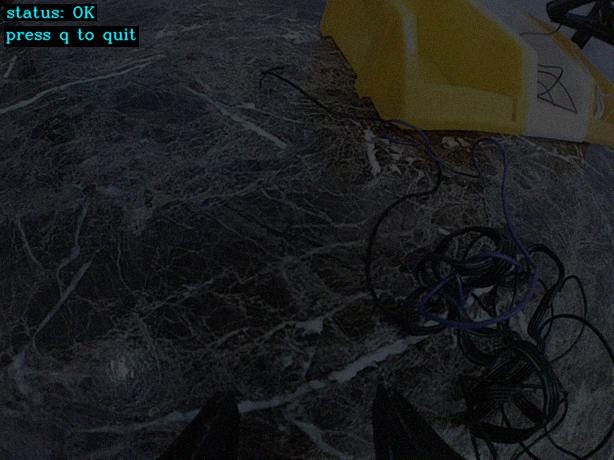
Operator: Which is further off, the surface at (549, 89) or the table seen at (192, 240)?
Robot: The surface at (549, 89).
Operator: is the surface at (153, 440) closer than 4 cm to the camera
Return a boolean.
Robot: False
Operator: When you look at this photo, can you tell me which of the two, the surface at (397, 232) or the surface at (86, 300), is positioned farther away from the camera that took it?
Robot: The surface at (397, 232).
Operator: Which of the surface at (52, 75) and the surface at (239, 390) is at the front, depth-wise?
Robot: The surface at (239, 390).
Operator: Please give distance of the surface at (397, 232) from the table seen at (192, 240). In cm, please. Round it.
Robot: Roughly 10 cm.
